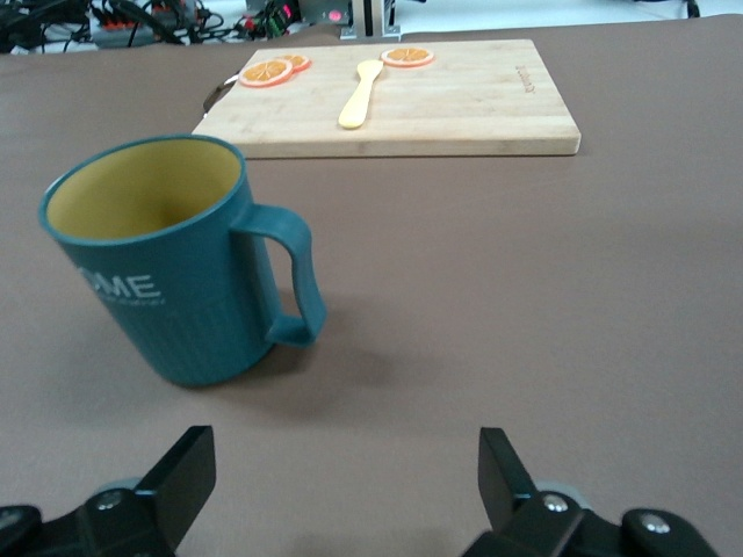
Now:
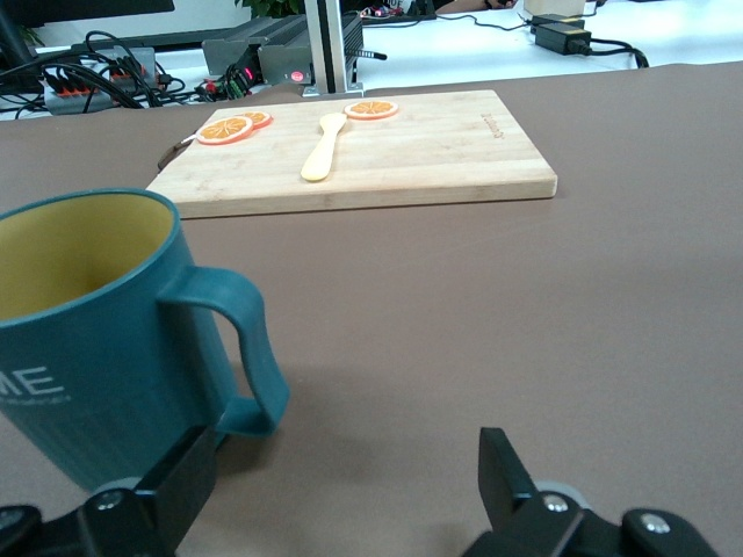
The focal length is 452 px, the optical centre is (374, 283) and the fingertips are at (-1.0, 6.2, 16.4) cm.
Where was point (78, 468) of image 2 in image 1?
[163, 358]
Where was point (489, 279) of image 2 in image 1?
[505, 229]
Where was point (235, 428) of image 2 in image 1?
[281, 338]
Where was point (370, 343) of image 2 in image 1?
[395, 278]
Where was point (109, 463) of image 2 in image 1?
[187, 355]
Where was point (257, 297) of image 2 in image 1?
[306, 232]
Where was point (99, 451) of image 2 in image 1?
[180, 346]
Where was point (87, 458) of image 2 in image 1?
[171, 351]
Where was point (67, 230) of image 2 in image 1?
[149, 169]
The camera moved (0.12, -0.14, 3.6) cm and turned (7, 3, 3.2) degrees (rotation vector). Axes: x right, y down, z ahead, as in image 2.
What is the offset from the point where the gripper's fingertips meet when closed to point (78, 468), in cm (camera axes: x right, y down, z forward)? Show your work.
In image 1: (163, 358)
Lens distortion: small
Without the rotation = (163, 358) rotated by (-7, -3, -3.2) degrees = (133, 432)
Disparity in x = 133 - 78 = 55 px
Pixels from centre = 133 - 374 = -241 px
Depth = (focal length · move right - pixels from centre · move ahead) / disparity = (452 · 0.12 - (-241) · 3.6) / 55 = (54.24 - (-867.6)) / 55 = 921.84 / 55 = 16.8 cm
Right of the camera ≈ -11.2 cm
Down from the camera ≈ 7.0 cm
Offset = (right, down, depth) - fingertips = (-11.2, 7.0, 16.8) - (-1.0, 6.2, 16.4) = (-10.2, 0.8, 0.4) cm
Between the fingers? no
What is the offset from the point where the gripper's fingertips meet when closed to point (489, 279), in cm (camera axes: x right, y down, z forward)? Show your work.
In image 1: (505, 229)
Lens distortion: small
Without the rotation = (505, 229) rotated by (-7, -3, -3.2) degrees = (477, 278)
Disparity in x = 477 - 489 = -12 px
Pixels from centre = 477 - 374 = 103 px
Depth = (focal length · move right - pixels from centre · move ahead) / disparity = (452 · 0.12 - 103 · 3.6) / (-12) = (54.24 - 370.8) / (-12) = -316.56 / (-12) = 26.4 cm
Right of the camera = (x - centre x) · depth / focal length = (489 - 374) · 26.4 / 452 = 6.7 cm
Down from the camera = (y - centre y) · depth / focal length = (279 - 283) · 26.4 / 452 = -0.2 cm
Offset = (right, down, depth) - fingertips = (6.7, -0.2, 26.4) - (-1.0, 6.2, 16.4) = (7.7, -6.4, 10.0) cm
Between the fingers? no
